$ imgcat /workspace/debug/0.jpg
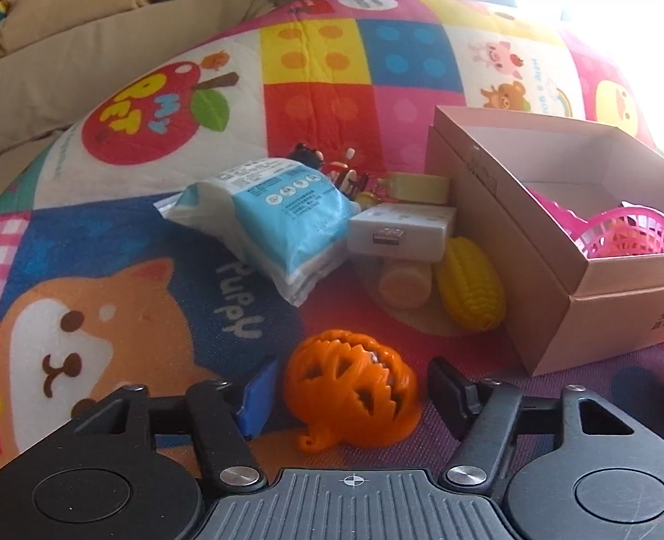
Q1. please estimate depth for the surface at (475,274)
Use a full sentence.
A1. Along the camera's viewing axis, the surface at (475,274) is 17.6 cm out.

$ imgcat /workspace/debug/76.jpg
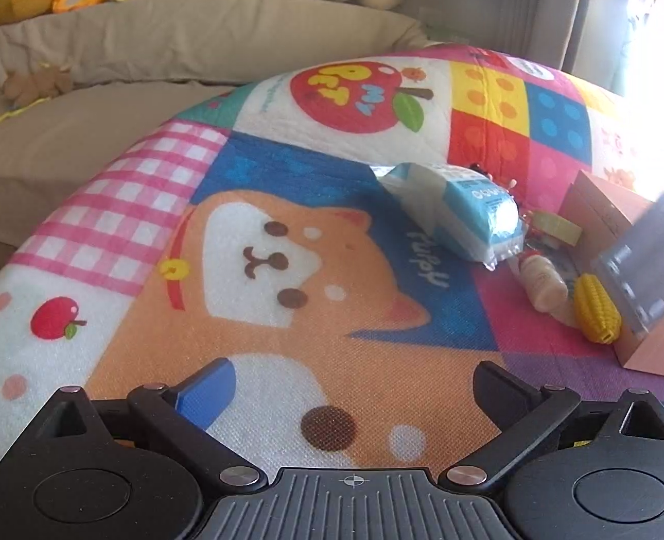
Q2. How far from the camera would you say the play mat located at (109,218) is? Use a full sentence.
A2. The camera depth at the play mat located at (109,218) is 21.8 cm.

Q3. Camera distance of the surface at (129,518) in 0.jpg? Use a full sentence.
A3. The picture puts the surface at (129,518) in 0.jpg at a depth of 4.6 cm.

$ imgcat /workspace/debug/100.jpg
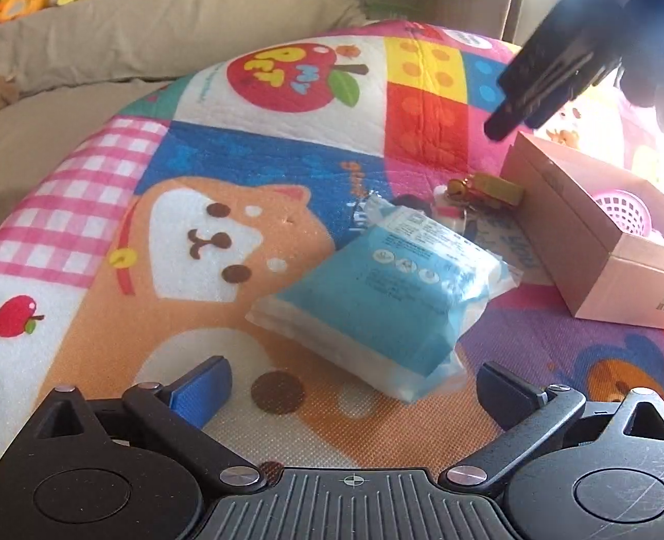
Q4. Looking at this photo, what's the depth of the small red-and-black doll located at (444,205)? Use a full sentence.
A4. The small red-and-black doll located at (444,205) sits 31.7 cm from the camera.

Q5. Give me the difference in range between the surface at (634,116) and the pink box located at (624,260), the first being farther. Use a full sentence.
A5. The depth of the surface at (634,116) exceeds that of the pink box located at (624,260) by 27.9 cm.

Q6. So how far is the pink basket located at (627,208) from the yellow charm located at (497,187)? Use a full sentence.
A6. The estimated distance from the yellow charm located at (497,187) to the pink basket located at (627,208) is 12.3 cm.

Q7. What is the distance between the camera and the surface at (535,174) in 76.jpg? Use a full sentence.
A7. From the lens, the surface at (535,174) in 76.jpg is about 37.0 cm away.

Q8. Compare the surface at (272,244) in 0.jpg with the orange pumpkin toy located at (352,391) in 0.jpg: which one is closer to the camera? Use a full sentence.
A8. Comparing the surface at (272,244) in 0.jpg and the orange pumpkin toy located at (352,391) in 0.jpg, the smaller distance from the camera belongs to the orange pumpkin toy located at (352,391) in 0.jpg.

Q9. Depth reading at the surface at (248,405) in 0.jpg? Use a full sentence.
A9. The range from the camera to the surface at (248,405) in 0.jpg is 9.8 cm.

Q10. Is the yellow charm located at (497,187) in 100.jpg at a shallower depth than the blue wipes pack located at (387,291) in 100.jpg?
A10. no

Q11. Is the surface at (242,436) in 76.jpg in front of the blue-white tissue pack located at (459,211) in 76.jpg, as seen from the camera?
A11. yes

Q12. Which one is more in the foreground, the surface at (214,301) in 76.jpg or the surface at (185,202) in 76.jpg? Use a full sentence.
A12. Between the surface at (214,301) in 76.jpg and the surface at (185,202) in 76.jpg, the lens is nearest to the surface at (214,301) in 76.jpg.

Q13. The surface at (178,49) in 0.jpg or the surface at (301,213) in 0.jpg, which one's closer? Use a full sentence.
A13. Comparing how far the surface at (301,213) in 0.jpg and the surface at (178,49) in 0.jpg are from the camera, the nearer is the surface at (301,213) in 0.jpg.

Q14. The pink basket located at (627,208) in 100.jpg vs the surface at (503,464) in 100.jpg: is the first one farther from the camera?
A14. yes

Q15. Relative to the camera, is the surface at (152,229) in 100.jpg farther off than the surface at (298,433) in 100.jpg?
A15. yes

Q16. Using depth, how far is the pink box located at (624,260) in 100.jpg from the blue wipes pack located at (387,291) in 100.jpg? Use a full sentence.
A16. The vector from the pink box located at (624,260) in 100.jpg to the blue wipes pack located at (387,291) in 100.jpg has a length of 16.2 cm.

